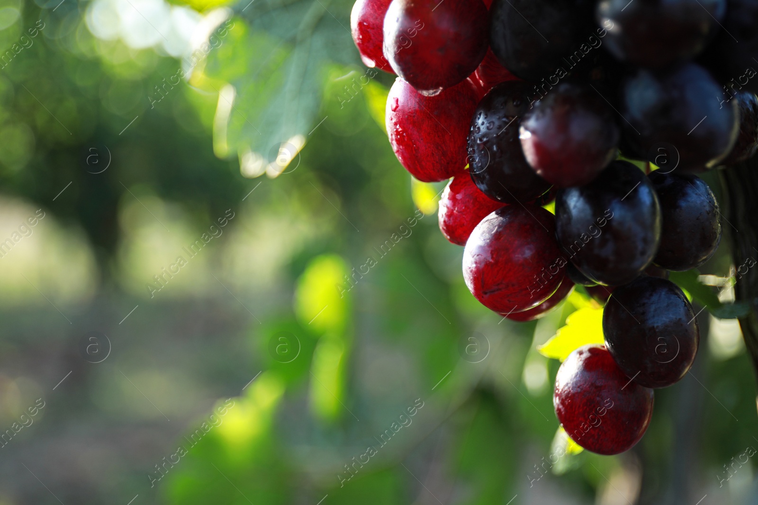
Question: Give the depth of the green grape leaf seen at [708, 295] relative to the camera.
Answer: 16.6 centimetres.

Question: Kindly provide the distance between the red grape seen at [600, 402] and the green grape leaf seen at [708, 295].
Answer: 3.6 centimetres.

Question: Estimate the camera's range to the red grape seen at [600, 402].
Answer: 15.6 centimetres.

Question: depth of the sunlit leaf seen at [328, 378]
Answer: 43.7 centimetres.

